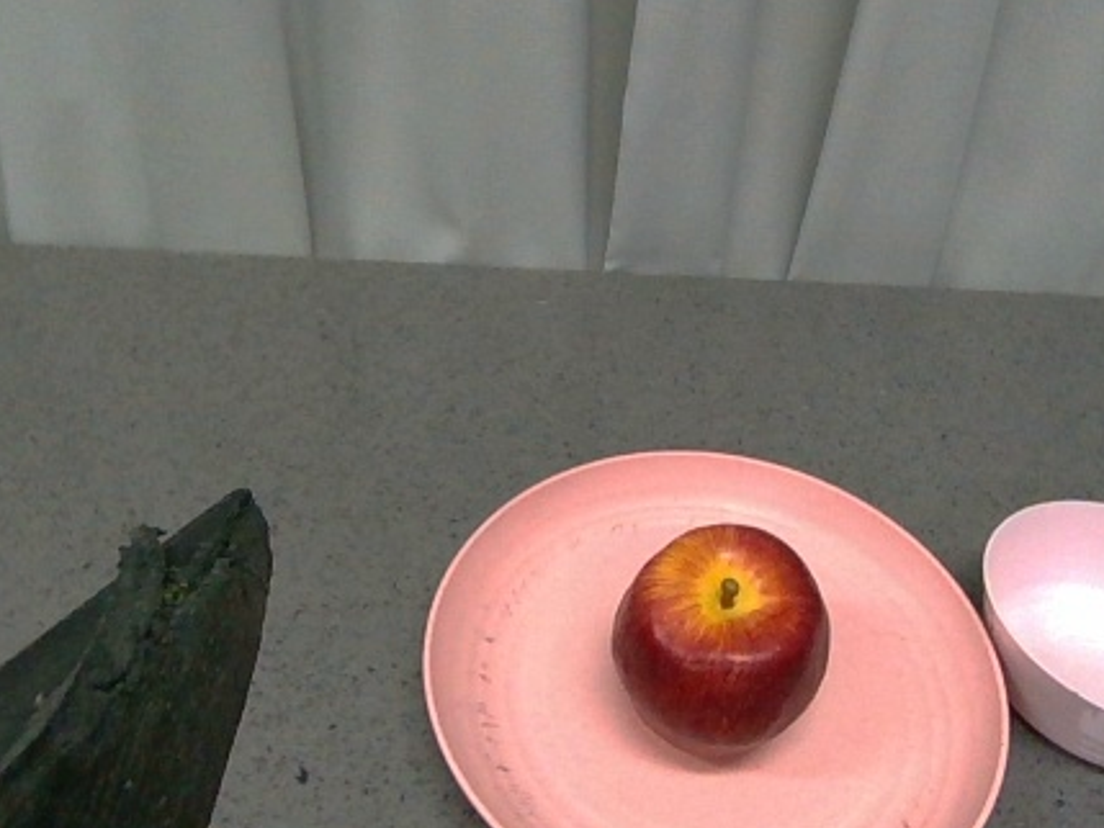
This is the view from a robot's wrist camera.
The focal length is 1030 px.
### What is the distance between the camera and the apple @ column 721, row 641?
35.5 centimetres.

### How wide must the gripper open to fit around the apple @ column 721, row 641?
7.7 centimetres.

